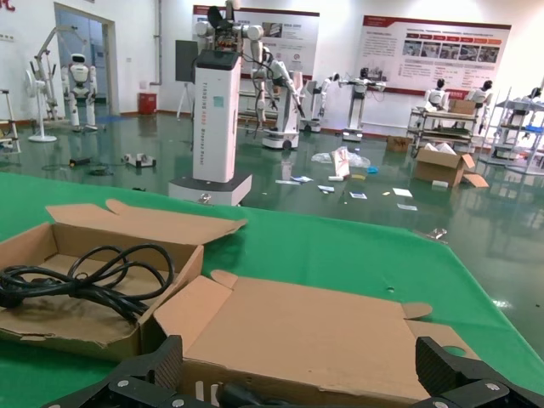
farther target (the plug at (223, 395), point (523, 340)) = Point (523, 340).
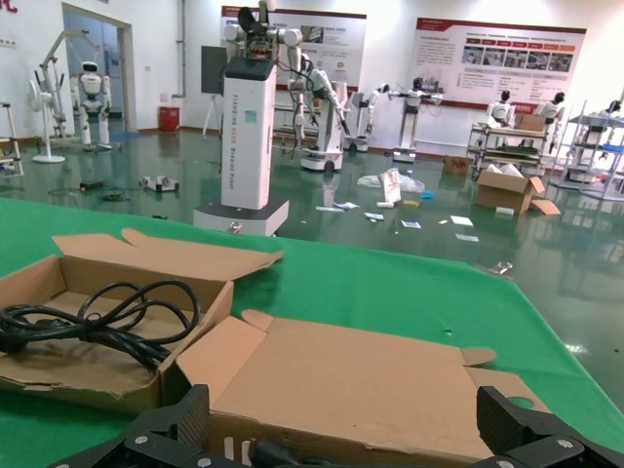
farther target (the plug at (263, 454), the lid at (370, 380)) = The lid.
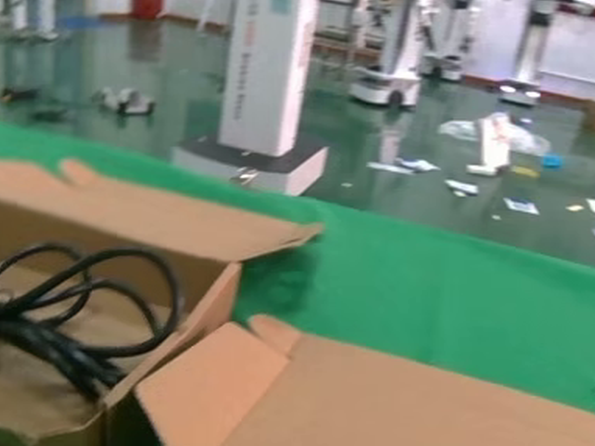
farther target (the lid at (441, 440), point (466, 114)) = Point (466, 114).
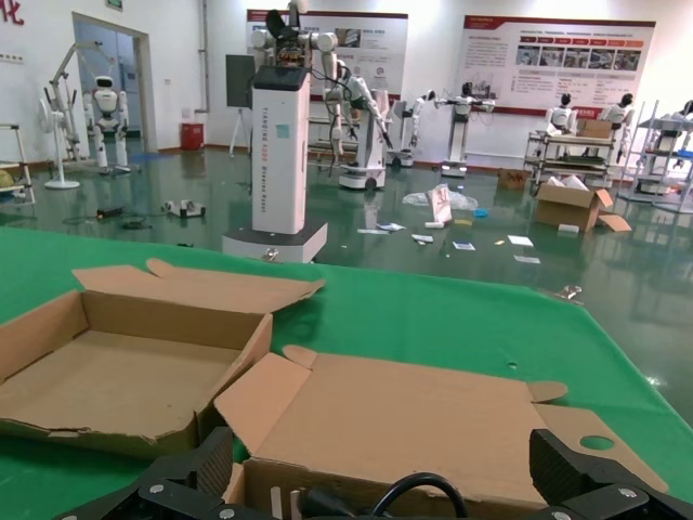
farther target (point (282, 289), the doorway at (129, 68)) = The doorway at (129, 68).
